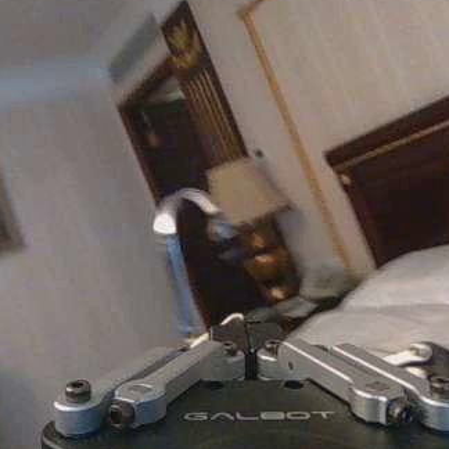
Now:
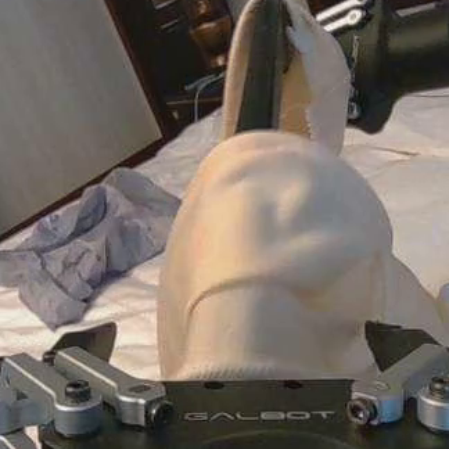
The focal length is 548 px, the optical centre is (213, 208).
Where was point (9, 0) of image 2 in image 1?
[78, 235]
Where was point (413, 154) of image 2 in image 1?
out of view
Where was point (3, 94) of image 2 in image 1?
[63, 323]
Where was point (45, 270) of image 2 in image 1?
out of view
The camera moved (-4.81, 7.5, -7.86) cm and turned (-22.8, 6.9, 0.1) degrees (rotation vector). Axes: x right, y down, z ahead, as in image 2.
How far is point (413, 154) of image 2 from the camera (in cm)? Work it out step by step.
Same point in image 1: out of view, so can't triangulate
Estimated depth ~ 110.5 cm
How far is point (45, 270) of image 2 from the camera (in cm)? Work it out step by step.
Same point in image 1: out of view, so can't triangulate
Estimated depth ~ 112.6 cm
